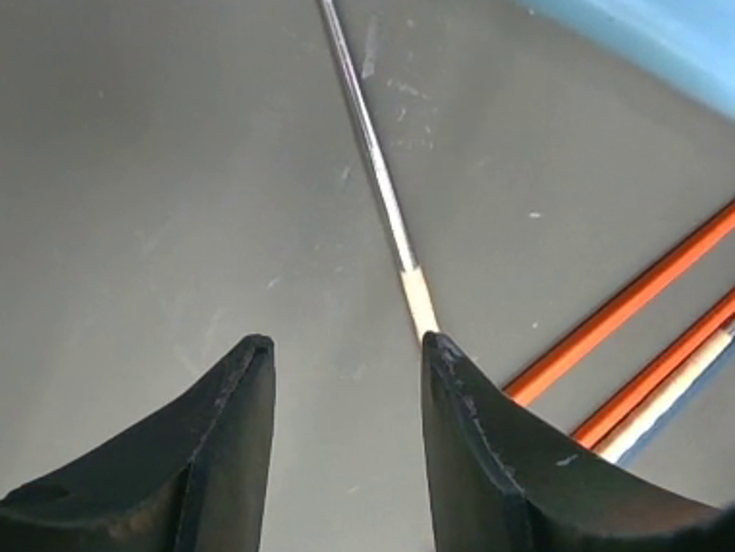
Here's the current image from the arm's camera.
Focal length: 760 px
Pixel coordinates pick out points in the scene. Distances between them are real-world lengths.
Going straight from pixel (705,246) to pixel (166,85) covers 18 centimetres.
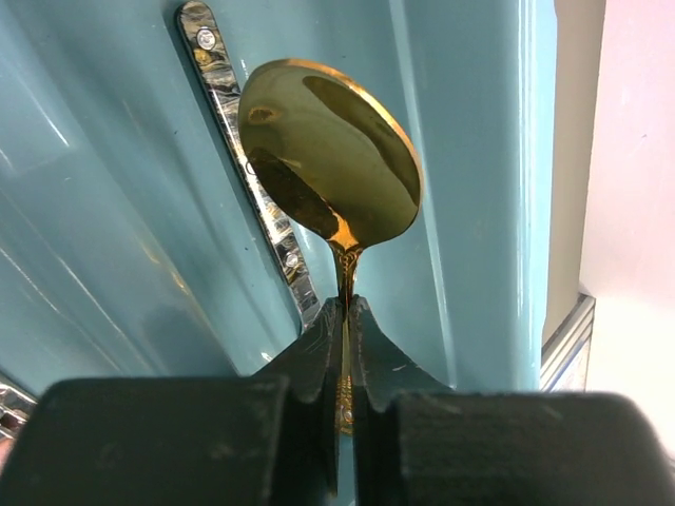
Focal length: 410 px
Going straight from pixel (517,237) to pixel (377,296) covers 9 centimetres.
